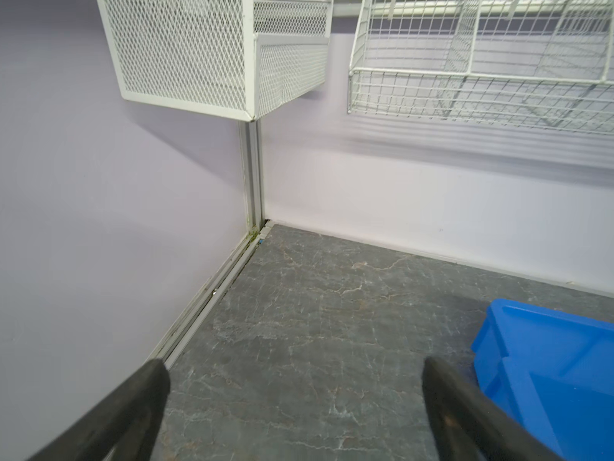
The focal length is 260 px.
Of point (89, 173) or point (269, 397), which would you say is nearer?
point (89, 173)

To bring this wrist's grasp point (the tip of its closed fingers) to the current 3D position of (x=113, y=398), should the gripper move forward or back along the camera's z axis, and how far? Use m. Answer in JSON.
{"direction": "back", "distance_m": 0.025}

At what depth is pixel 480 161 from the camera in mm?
465

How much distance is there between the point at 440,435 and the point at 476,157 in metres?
0.48

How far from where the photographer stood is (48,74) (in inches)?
7.62

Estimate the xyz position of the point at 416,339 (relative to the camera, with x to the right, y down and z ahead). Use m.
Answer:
(0.157, 0.147, 0.390)

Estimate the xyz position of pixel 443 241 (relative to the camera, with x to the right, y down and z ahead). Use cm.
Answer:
(27.6, 2.1, 55.1)

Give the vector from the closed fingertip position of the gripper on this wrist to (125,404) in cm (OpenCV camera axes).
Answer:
(-4.4, -0.4, -2.4)

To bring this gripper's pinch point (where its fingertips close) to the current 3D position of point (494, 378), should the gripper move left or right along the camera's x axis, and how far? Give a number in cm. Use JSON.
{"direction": "right", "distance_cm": 20.4}

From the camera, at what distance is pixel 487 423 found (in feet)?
0.23

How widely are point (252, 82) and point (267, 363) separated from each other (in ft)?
1.02

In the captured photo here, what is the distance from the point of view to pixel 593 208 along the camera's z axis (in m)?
0.45

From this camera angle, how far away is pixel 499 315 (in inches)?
12.09

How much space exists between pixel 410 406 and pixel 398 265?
24.0 centimetres

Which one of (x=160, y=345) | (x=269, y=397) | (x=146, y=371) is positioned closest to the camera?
(x=146, y=371)

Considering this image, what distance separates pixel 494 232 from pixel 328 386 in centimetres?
41.4

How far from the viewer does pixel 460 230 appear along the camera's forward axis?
1.739 feet

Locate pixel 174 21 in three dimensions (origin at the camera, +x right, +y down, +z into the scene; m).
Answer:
(-0.105, -0.154, 0.195)

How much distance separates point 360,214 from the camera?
569mm

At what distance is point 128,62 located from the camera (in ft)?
0.71

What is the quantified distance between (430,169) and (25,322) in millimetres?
576

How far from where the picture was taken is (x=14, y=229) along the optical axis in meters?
0.19

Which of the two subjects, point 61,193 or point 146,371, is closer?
point 146,371

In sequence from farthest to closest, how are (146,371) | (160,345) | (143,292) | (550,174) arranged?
(550,174), (160,345), (143,292), (146,371)

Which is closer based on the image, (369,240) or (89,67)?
(89,67)

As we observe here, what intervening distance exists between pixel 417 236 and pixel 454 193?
0.341 feet

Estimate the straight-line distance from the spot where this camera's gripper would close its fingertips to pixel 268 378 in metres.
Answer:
0.27
